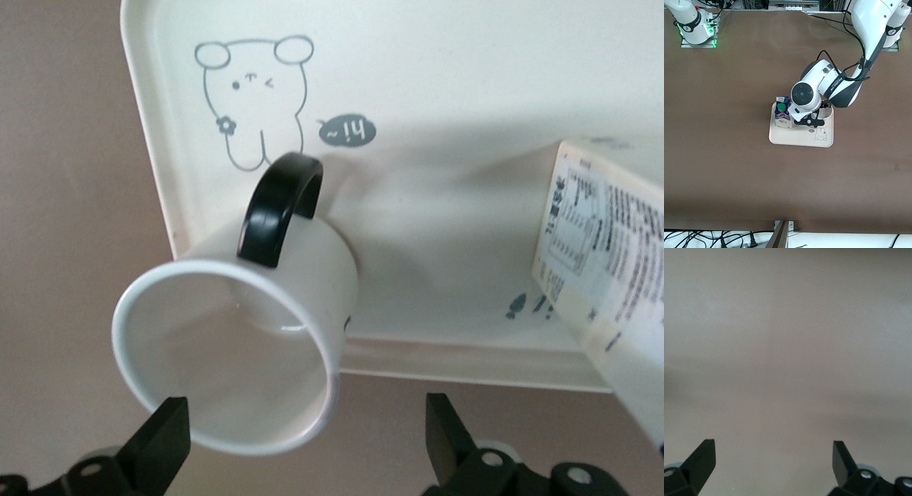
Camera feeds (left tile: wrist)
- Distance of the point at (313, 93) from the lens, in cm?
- 19.3 cm.
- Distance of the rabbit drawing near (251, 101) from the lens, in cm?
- 20.0 cm.
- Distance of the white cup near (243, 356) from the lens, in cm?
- 22.3 cm.
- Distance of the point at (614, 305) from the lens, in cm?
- 14.2 cm.
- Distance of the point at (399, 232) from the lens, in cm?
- 21.4 cm.
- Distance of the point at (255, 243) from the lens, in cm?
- 14.7 cm.
